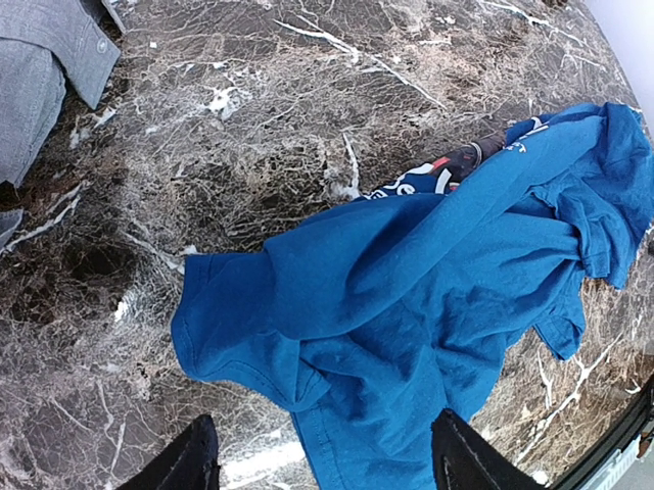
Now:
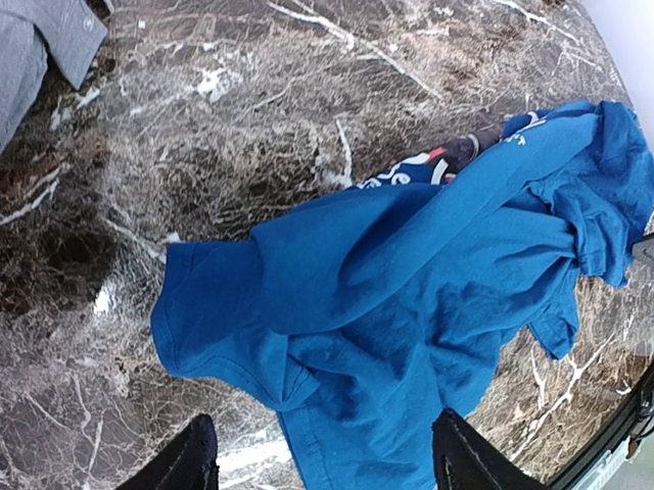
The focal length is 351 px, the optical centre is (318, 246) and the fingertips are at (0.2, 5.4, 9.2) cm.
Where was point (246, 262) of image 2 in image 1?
[260, 273]
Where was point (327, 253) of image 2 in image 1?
[335, 264]
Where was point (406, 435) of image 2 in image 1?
[414, 434]
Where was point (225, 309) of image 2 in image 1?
[241, 317]
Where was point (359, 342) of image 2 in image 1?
[367, 346]
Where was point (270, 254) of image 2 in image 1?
[281, 266]
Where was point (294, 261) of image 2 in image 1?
[304, 272]
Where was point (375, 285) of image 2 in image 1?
[379, 293]
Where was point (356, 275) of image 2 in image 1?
[362, 283]
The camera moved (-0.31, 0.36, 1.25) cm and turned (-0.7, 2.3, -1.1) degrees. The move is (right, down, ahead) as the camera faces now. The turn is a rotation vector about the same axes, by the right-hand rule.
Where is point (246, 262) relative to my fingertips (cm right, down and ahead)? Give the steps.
Same point in image 1: (260, 273)
Lens distortion: small
Corrected for the turn = (260, 273) rotated by (0.7, -2.3, 1.1) degrees = (245, 268)
Disparity in y = 268 - 262 = 6 px, too small to triangulate
Depth by eye ~ 15.9 cm
Right of the camera = (x - centre x) * depth / focal length = (246 - 318) * 15.9 / 351 = -3.3 cm
Down from the camera = (y - centre y) * depth / focal length = (262 - 246) * 15.9 / 351 = 0.7 cm
Offset = (right, down, depth) - fingertips = (-3.3, 0.7, 15.9) - (0.2, 5.4, 9.2) = (-3.5, -4.7, 6.7) cm
Is that point where the fingertips would close? no
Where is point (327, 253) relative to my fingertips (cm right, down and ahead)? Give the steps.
Same point in image 1: (335, 264)
Lens distortion: small
Corrected for the turn = (335, 264) rotated by (0.7, -2.3, 1.1) degrees = (321, 260)
Disparity in y = 260 - 253 = 7 px, too small to triangulate
Depth by eye ~ 16.2 cm
Right of the camera = (x - centre x) * depth / focal length = (327 - 318) * 16.2 / 351 = 0.4 cm
Down from the camera = (y - centre y) * depth / focal length = (253 - 246) * 16.2 / 351 = 0.3 cm
Offset = (right, down, depth) - fingertips = (0.4, 0.3, 16.2) - (0.2, 5.4, 9.2) = (0.2, -5.1, 7.0) cm
Is that point where the fingertips would close? no
